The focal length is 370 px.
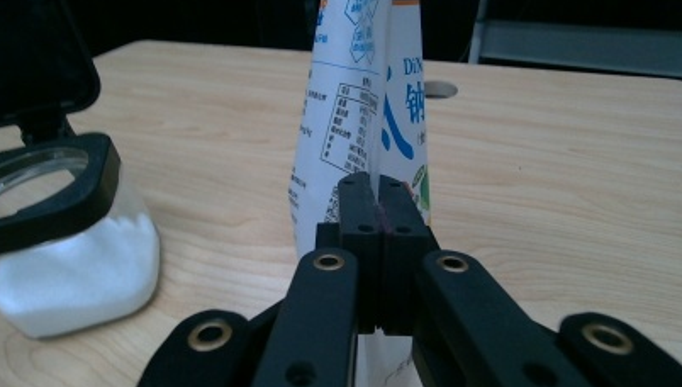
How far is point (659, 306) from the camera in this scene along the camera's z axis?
0.188 m

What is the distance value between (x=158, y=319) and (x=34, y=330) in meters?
0.058

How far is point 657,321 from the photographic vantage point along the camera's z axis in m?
0.182

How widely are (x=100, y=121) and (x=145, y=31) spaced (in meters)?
1.029

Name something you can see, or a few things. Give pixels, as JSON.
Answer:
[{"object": "jar", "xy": [60, 243]}]

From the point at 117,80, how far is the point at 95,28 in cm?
89.8

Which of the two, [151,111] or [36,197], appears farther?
[151,111]

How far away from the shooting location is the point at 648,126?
1.038 feet

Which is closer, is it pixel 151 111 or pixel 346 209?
pixel 346 209

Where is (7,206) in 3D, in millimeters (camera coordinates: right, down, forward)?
(-171, 7, 187)

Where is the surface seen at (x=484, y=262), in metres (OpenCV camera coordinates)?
(0.085, 0.041, 0.218)

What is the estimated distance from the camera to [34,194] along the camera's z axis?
0.197 m

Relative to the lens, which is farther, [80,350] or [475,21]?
[475,21]

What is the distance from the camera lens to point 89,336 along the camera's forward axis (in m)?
0.198

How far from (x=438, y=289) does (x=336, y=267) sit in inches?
0.76

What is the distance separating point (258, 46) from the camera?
1.474 meters

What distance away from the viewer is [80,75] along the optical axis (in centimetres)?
20.7

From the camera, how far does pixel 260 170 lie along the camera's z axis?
31.0cm
